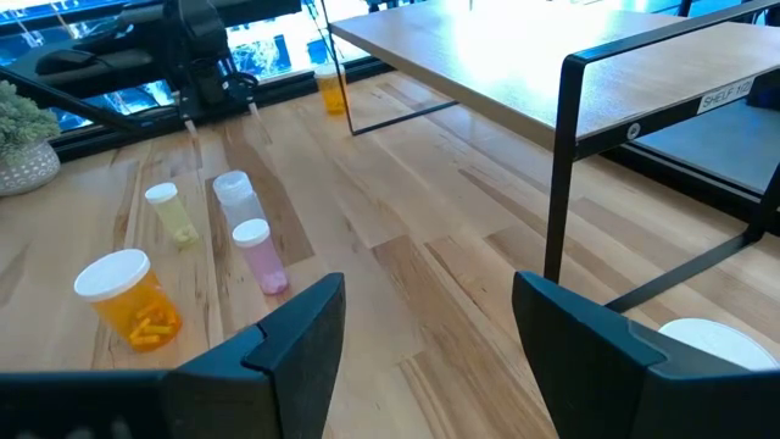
(1) After an up-down flip of the picture, where would the pink bottle at 252,232 sit relative to the white bottle cap at 117,270: right or left?
Solution: right
(2) Seen from the camera, is the motion left or right when the hand shifts sideways from where the pink bottle at 252,232 is to where the white bottle cap at 117,270 is?
Solution: left
